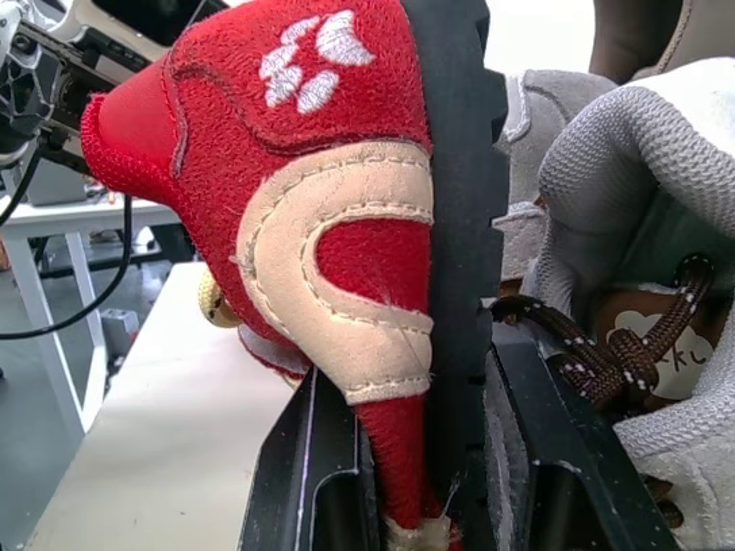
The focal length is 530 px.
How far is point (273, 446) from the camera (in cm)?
6.7
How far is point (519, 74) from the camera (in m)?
0.139
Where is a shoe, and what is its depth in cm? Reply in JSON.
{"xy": [707, 138], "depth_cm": 7.7}
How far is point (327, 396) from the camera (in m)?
0.074
